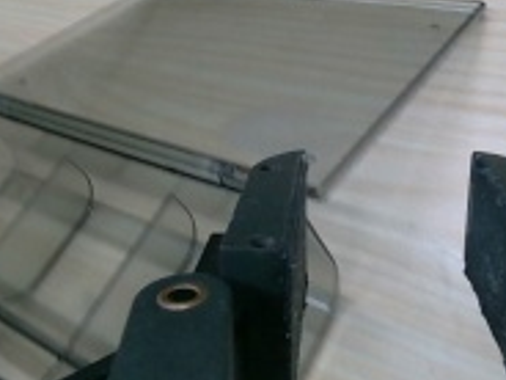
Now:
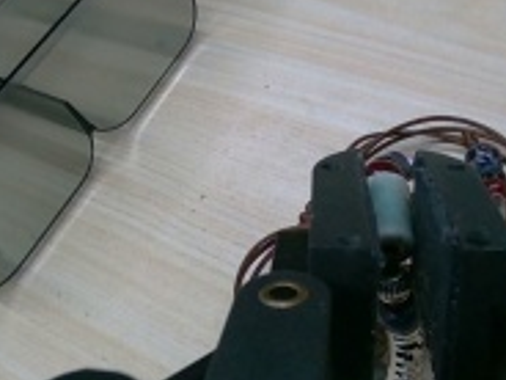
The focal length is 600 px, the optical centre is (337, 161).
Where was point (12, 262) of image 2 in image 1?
out of view
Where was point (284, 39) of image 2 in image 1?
[446, 317]
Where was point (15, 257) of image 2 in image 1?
out of view
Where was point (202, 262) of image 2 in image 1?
out of view
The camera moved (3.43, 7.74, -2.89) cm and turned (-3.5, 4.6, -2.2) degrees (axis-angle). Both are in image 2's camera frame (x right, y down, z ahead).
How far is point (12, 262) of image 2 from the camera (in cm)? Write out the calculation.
Match in image 1: out of view, so can't triangulate
Depth ≈ 17.5 cm
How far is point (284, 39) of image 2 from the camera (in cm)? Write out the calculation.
Match in image 1: (446, 317)
Lens distortion: small
Without the rotation = (446, 317) rotated by (3.5, -4.6, 2.2) degrees = (390, 280)
Shift in y = 280 - 39 = 241 px
Pixels from centre = 280 - 161 = 119 px
Depth = (focal length · move down - pixels from centre · move ahead) / shift = (600 · 7.74 - 119 · (-2.89)) / 241 = (4644 - (-343.91)) / 241 = 4987.91 / 241 = 20.7 cm
